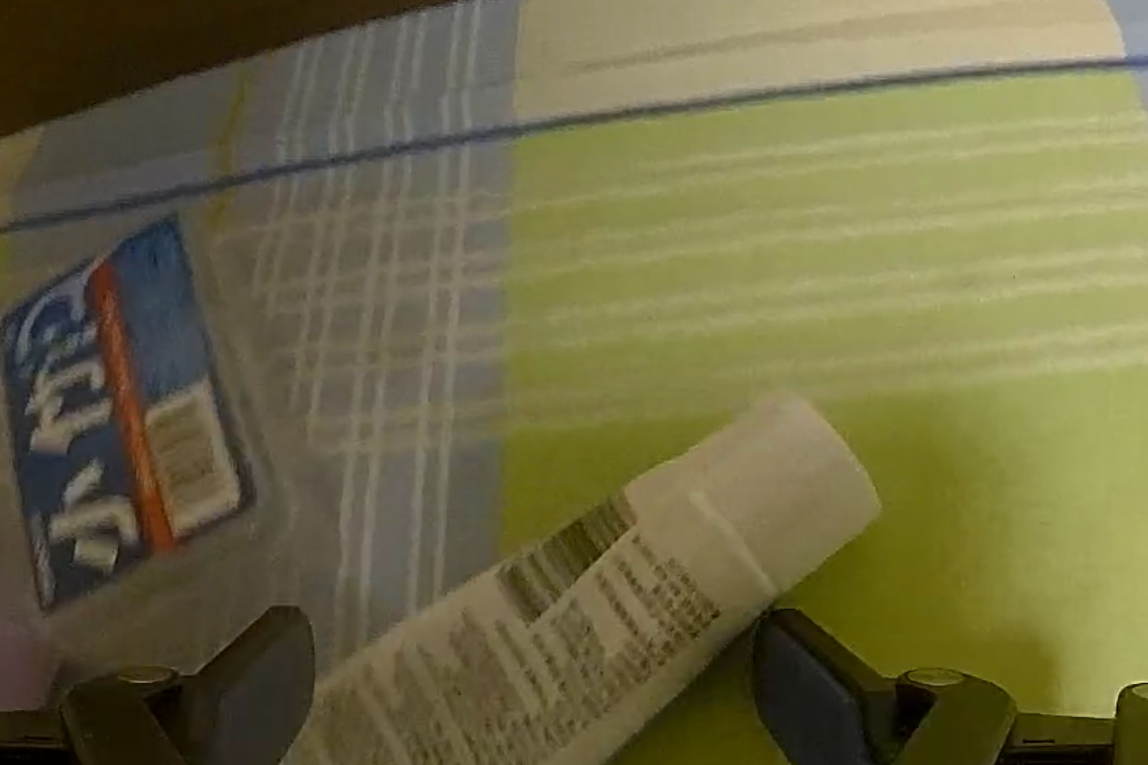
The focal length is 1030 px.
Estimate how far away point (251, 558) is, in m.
0.169
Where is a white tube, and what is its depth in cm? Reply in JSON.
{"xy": [493, 699], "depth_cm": 13.7}
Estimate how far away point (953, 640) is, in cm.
15.8
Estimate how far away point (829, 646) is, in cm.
11.6
